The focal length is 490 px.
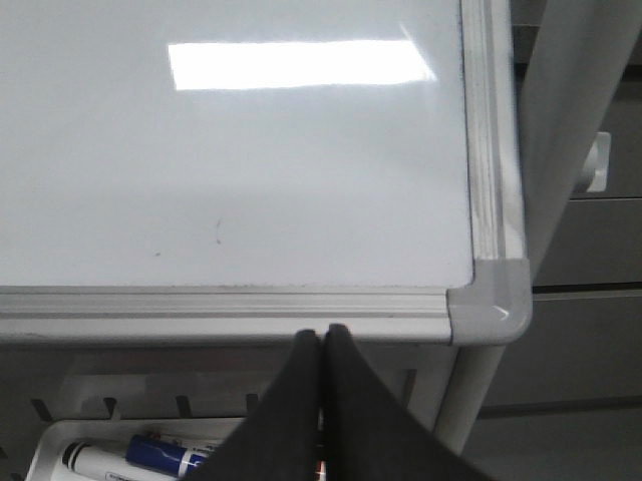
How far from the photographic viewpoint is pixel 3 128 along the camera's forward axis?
0.198 meters

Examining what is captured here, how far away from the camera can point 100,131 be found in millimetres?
201

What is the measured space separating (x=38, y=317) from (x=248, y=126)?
109 mm

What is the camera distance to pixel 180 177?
200 millimetres

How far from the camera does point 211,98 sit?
0.681ft

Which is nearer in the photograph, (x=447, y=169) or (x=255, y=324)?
(x=255, y=324)

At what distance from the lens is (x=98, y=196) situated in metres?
0.197

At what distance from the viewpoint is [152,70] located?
207 millimetres

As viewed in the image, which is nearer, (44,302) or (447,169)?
(44,302)

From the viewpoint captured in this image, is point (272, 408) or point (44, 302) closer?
point (272, 408)

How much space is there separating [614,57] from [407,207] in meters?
0.088

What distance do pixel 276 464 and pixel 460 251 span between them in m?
0.153

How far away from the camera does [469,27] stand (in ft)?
0.700

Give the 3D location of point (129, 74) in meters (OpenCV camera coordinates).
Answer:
(-0.081, -0.065, 0.205)

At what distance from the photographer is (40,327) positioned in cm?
18.4

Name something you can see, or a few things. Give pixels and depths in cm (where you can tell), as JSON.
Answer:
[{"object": "blue-capped marker", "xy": [151, 457], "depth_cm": 29.2}, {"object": "grey stand post", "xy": [472, 401]}, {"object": "white tray", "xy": [60, 441], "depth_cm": 30.1}]

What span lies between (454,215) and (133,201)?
0.131m

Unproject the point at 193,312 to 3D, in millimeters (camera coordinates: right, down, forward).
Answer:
(-51, 32, 189)
